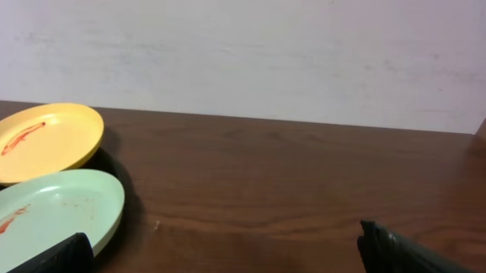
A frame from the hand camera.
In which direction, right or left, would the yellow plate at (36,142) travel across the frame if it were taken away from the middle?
Left
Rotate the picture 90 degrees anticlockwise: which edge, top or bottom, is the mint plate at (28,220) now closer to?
Bottom
